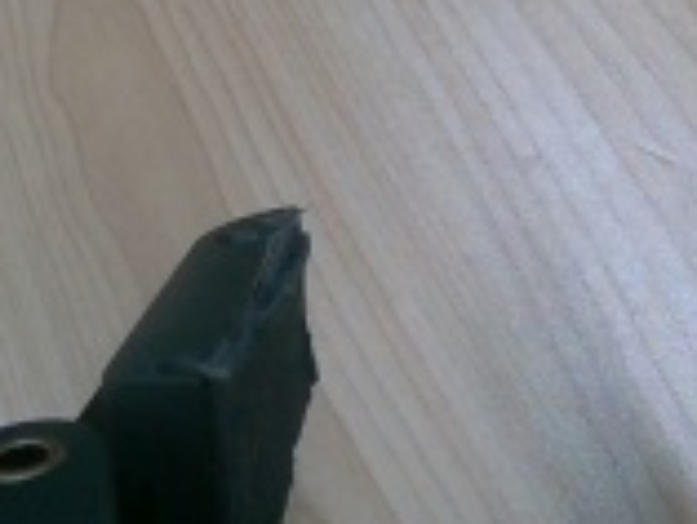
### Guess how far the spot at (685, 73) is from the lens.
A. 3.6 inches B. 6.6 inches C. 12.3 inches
B

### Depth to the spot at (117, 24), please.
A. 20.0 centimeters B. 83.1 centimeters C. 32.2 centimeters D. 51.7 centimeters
A

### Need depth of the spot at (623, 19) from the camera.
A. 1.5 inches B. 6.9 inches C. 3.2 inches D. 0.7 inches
B

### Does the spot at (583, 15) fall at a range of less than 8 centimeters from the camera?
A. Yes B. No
B

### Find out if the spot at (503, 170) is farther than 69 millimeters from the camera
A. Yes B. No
A

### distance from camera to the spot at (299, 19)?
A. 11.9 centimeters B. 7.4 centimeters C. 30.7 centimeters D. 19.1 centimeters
D

